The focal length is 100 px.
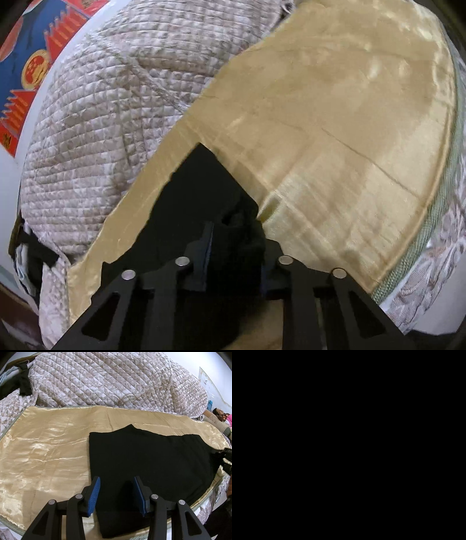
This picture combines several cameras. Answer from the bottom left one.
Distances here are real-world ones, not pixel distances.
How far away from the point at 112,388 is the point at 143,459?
40.7 cm

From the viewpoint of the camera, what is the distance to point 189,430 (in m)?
0.345

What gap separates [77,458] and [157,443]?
0.178 m

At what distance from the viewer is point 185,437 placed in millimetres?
258

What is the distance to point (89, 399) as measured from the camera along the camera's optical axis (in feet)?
1.361

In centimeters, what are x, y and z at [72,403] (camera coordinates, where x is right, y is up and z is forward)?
(-21.2, 21.7, 40.0)

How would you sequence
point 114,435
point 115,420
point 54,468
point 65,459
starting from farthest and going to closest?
1. point 115,420
2. point 114,435
3. point 65,459
4. point 54,468

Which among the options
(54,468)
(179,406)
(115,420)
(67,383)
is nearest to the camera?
(54,468)

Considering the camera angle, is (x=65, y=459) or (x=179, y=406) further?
(x=179, y=406)

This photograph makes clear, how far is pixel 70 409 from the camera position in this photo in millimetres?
364

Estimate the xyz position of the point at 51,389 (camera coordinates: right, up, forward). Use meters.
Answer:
(-0.315, 0.289, 0.328)

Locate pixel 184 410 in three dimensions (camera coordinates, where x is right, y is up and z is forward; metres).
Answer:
(0.549, 0.297, 0.577)

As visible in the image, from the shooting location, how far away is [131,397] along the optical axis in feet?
1.476

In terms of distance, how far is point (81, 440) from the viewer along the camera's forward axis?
211 mm

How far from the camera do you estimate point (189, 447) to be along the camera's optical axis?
22.0 centimetres

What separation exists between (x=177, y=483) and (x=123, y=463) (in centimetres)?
10.8

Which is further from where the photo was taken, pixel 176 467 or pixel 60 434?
pixel 60 434

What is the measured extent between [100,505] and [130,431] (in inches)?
7.09

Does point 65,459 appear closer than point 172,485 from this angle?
No

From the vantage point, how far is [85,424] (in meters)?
0.279

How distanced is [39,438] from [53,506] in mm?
229

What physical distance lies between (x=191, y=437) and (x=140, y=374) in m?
0.388

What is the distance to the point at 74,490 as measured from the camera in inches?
4.65
